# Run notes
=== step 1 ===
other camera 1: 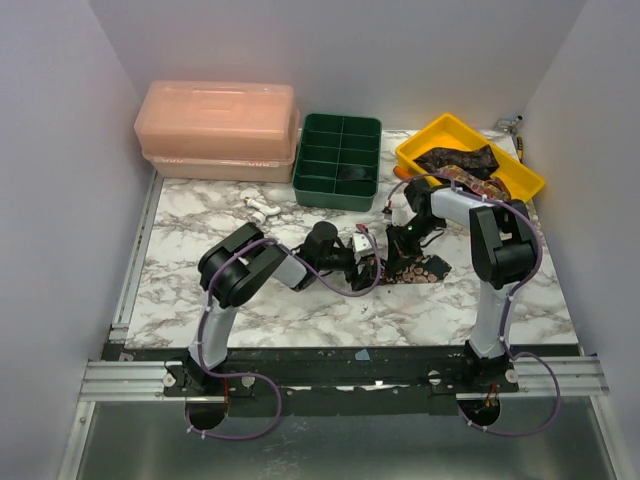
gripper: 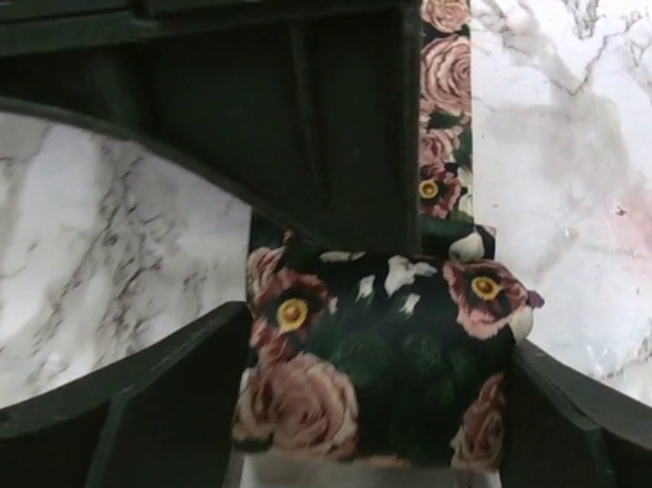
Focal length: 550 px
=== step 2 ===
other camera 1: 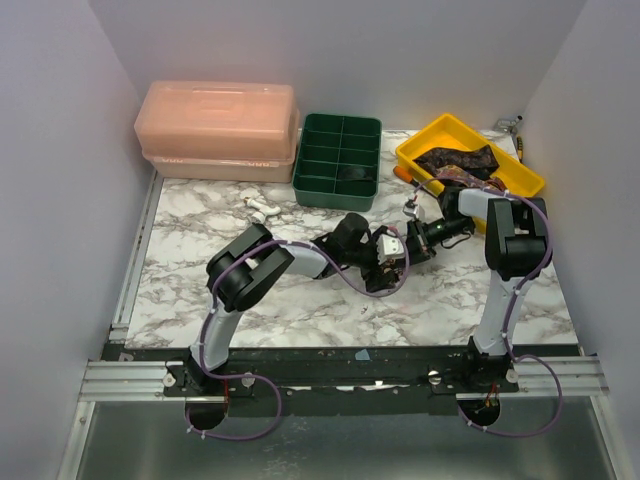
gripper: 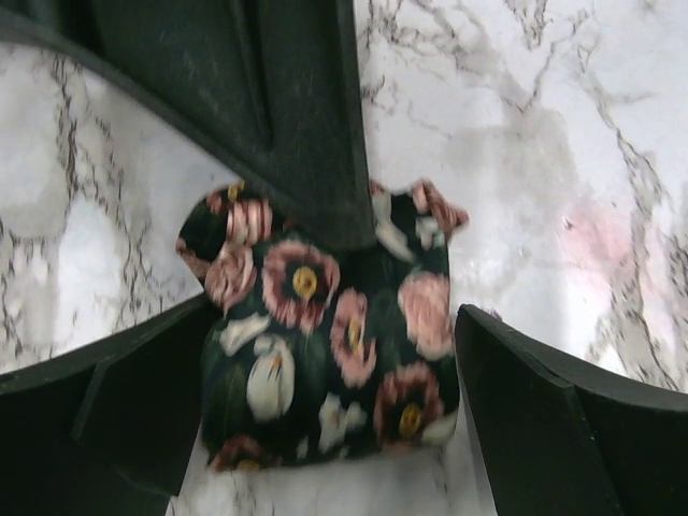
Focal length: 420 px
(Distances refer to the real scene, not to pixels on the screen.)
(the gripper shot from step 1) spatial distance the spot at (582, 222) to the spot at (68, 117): 0.154m.
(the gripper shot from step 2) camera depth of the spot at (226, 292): 0.108m.
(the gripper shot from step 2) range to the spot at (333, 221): 0.110m.
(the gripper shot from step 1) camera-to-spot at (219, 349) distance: 0.118m.
